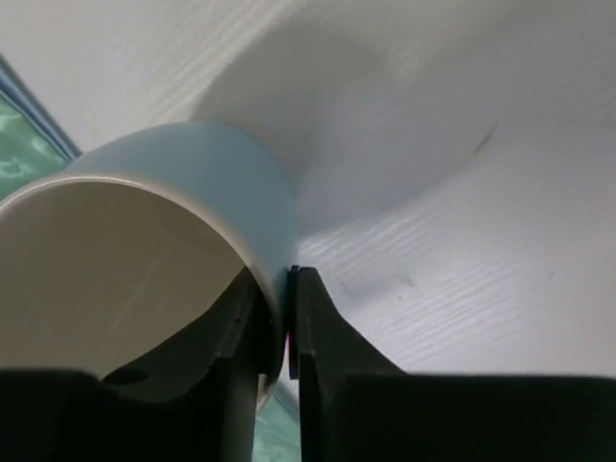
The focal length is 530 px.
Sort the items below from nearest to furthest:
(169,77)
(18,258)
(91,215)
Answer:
(18,258)
(91,215)
(169,77)

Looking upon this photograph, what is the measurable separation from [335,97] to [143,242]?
9.0cm

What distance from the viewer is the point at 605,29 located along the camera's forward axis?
0.539 ft

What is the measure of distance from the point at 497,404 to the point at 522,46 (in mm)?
168

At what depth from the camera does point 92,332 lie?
0.554 ft

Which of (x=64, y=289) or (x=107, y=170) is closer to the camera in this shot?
(x=107, y=170)

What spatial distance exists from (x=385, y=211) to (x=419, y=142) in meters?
0.031

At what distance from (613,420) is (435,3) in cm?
16.9

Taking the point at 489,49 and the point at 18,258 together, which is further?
the point at 489,49

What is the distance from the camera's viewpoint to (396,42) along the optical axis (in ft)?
0.603

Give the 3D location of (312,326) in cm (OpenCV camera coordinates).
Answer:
(0.1, 1.8, 10.0)

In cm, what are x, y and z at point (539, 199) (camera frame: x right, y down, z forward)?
(8.4, -1.2, 19.2)

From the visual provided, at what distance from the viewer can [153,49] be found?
0.210 metres

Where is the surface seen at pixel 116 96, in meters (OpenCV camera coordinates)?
(-0.082, -0.058, 0.224)

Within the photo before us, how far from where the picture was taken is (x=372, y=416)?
0.033 m

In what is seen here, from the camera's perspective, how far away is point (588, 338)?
8.26 inches

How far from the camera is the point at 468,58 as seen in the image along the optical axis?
17.9cm

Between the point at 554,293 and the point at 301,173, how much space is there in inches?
4.29

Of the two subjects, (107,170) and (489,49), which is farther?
(489,49)

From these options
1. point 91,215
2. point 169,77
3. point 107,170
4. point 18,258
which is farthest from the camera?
point 169,77

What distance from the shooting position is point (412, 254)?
0.709 feet

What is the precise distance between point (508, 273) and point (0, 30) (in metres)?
0.239

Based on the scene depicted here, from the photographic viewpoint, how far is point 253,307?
0.117 meters
